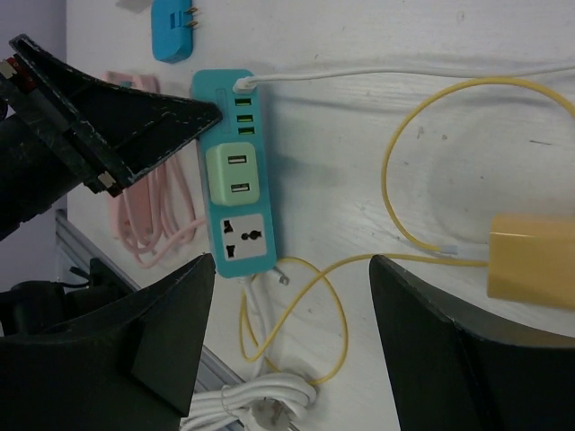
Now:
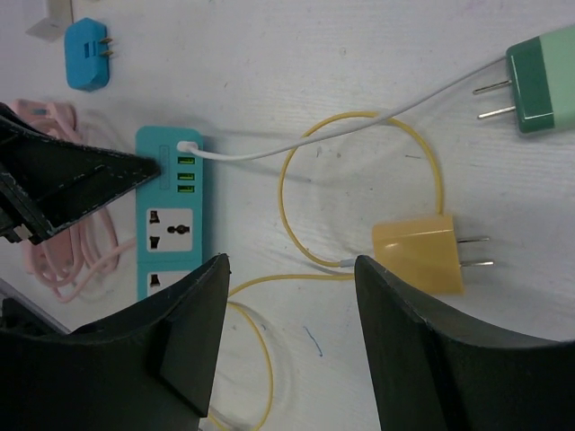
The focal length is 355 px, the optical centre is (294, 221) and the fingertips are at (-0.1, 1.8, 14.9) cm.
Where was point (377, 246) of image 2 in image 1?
[493, 239]
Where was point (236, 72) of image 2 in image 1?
[329, 42]
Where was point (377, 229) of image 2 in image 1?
[496, 221]
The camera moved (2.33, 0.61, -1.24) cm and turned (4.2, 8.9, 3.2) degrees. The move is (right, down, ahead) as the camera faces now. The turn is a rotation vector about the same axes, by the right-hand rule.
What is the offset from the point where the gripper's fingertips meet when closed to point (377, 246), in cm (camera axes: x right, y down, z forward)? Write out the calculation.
In image 1: (493, 239)
Lens distortion: small
Without the rotation = (493, 239) rotated by (-4.2, -8.9, -3.2) degrees = (428, 254)
Shift in x = 428 - 377 = 51 px
Pixels from centre = 428 - 294 = 134 px
Depth = (focal length · move right - pixels from centre · move ahead) / shift = (355 · 2.33 - 134 · (-1.24)) / 51 = (827.15 - (-166.16)) / 51 = 993.31 / 51 = 19.5 cm
Right of the camera = (x - centre x) · depth / focal length = (377 - 294) · 19.5 / 355 = 4.6 cm
Down from the camera = (y - centre y) · depth / focal length = (246 - 221) · 19.5 / 355 = 1.4 cm
From the fingertips = (right, down, depth) - fingertips = (4.6, 1.4, 19.5) - (-0.1, 1.8, 14.9) = (4.7, -0.4, 4.6) cm
Between the fingers? no
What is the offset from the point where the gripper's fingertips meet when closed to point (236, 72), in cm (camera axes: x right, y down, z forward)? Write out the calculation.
In image 1: (329, 42)
Lens distortion: small
Without the rotation = (329, 42) rotated by (-4.2, -8.9, -3.2) degrees = (264, 74)
Shift in x = 264 - 236 = 28 px
Pixels from centre = 264 - 294 = -30 px
Depth = (focal length · move right - pixels from centre · move ahead) / shift = (355 · 2.33 - (-30) · (-1.24)) / 28 = (827.15 - 37.2) / 28 = 789.95 / 28 = 28.2 cm
Right of the camera = (x - centre x) · depth / focal length = (236 - 294) · 28.2 / 355 = -4.6 cm
Down from the camera = (y - centre y) · depth / focal length = (72 - 221) · 28.2 / 355 = -11.8 cm
From the fingertips = (right, down, depth) - fingertips = (-4.6, -11.8, 28.2) - (-0.1, 1.8, 14.9) = (-4.5, -13.6, 13.3) cm
Between the fingers? no
